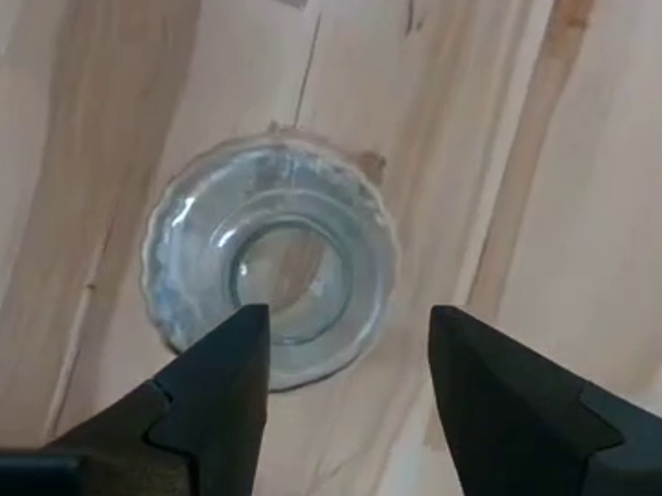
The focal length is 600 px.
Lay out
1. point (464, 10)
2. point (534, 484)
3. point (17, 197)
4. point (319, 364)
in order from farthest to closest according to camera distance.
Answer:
point (464, 10) → point (17, 197) → point (319, 364) → point (534, 484)

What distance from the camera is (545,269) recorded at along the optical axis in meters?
0.230

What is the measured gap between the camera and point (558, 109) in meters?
0.225

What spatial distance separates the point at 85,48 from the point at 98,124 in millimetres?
25

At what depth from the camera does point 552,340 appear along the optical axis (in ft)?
0.766

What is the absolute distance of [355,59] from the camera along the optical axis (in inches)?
8.14

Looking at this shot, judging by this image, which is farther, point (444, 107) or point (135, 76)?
point (444, 107)

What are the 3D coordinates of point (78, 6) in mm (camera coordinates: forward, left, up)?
(186, 82, 78)

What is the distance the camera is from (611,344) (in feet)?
0.784

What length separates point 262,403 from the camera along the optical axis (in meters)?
0.093

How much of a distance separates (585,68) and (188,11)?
14.7cm

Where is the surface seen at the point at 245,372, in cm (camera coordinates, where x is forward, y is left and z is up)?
(7.9, 1.1, -1.6)

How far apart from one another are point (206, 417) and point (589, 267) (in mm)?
203

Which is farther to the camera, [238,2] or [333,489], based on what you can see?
[333,489]

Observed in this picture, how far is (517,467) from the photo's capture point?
0.248 ft

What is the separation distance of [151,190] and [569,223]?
15.4cm

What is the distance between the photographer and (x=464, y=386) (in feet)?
0.295

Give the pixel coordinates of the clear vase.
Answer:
(273,267)
